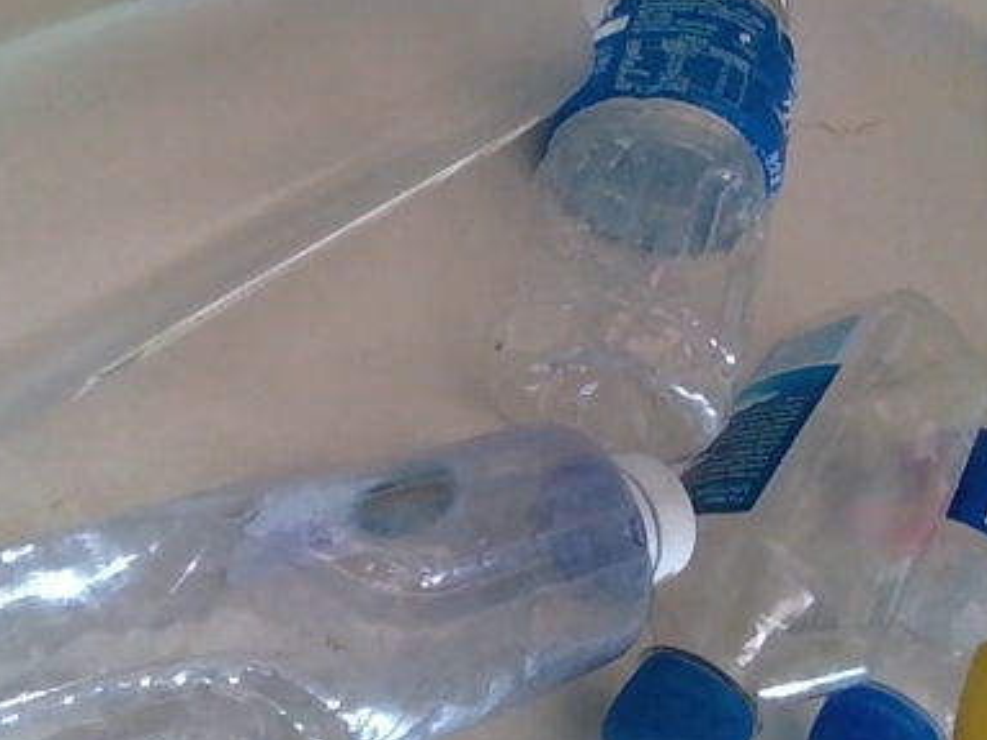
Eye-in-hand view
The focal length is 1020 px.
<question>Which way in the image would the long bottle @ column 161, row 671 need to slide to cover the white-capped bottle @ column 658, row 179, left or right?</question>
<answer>right</answer>
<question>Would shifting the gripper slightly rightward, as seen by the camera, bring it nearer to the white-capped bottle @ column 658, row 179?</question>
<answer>yes</answer>
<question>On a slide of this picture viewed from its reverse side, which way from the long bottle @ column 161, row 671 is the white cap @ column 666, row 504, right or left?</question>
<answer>left</answer>
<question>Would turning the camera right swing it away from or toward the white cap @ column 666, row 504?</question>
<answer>toward</answer>
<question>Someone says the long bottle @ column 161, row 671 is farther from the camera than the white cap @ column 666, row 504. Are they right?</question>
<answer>no</answer>
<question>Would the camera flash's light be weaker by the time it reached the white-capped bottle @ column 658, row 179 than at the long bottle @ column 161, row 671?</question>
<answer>yes</answer>
